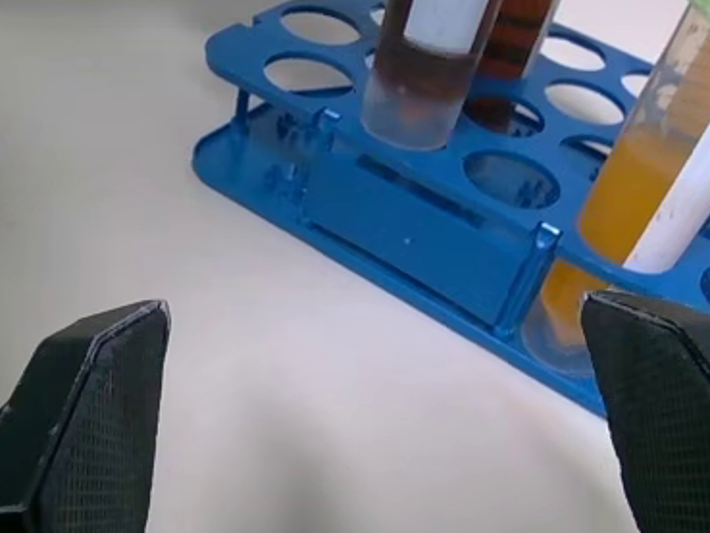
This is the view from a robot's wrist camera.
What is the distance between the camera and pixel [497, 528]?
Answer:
6.9 in from the camera.
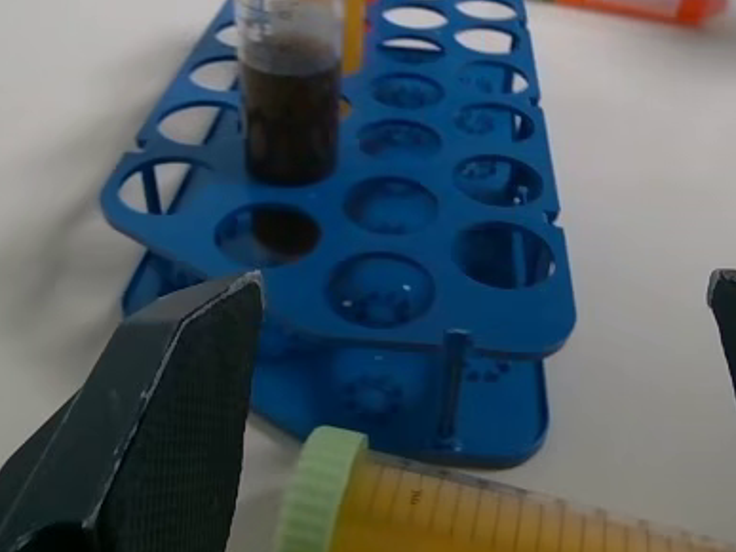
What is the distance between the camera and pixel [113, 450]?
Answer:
2.5 in from the camera.
